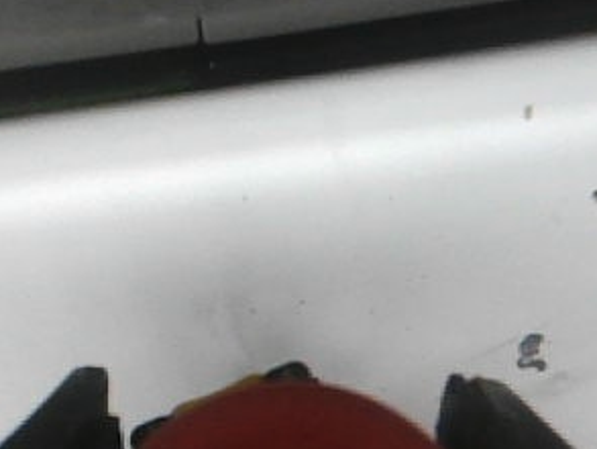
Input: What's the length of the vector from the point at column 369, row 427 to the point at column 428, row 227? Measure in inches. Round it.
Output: 4
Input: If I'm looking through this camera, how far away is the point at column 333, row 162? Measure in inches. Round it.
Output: 8
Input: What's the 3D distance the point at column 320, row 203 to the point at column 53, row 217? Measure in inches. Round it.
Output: 2
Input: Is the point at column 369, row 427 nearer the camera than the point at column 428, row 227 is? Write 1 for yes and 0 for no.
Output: 1
